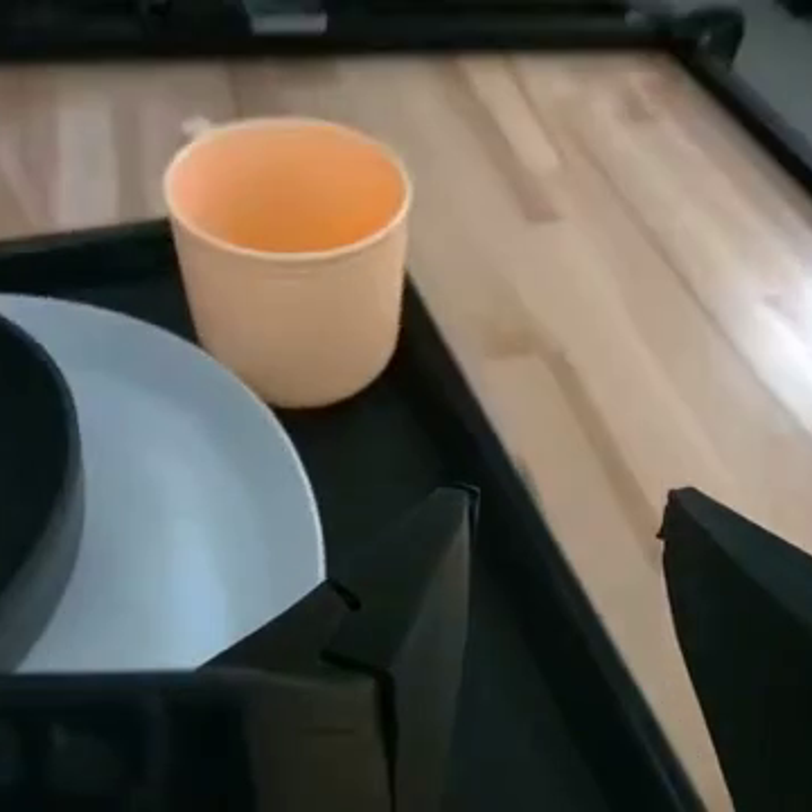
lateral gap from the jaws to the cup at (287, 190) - Left by 10 cm.
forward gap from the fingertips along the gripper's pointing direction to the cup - 21 cm.
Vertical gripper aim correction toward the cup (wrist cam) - Up.
